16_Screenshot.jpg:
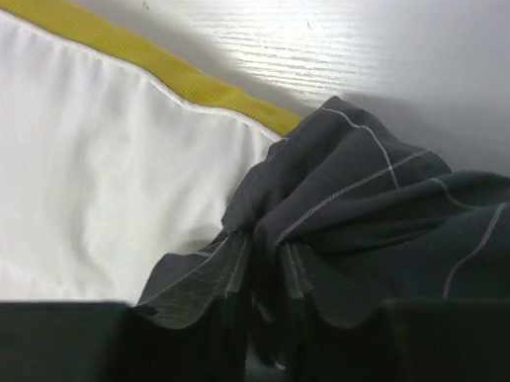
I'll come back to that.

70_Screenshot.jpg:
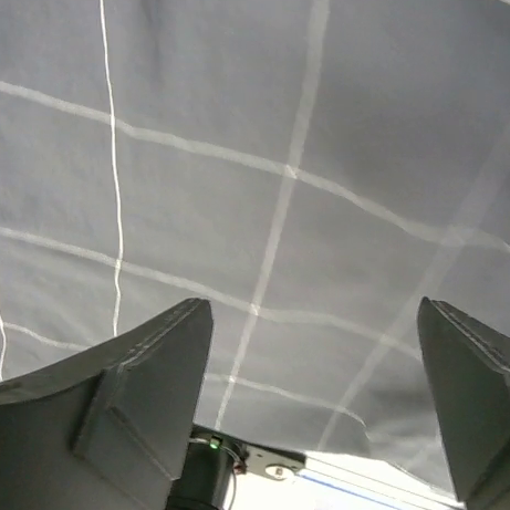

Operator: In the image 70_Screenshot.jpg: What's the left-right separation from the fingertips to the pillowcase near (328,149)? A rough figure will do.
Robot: Roughly 9 mm right for the pillowcase near (328,149).
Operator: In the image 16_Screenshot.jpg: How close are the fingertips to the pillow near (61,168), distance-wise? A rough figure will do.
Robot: About 121 mm.
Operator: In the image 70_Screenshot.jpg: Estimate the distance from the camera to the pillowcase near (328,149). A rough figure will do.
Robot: I'd say 195 mm.
